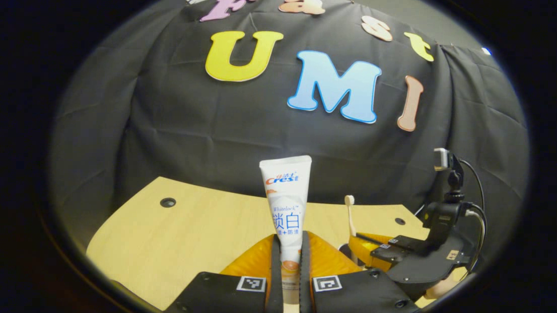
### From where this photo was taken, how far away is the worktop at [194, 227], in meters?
Somewhere near 0.374 m.

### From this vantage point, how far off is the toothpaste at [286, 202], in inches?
It's 4.1 in away.

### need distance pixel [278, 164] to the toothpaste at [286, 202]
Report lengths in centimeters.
About 3.0 cm.

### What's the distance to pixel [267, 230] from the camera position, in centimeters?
It's roughly 44.0 cm from the lens.

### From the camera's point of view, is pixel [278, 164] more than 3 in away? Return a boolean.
True

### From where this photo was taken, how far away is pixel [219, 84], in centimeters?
It's about 65.6 cm away.

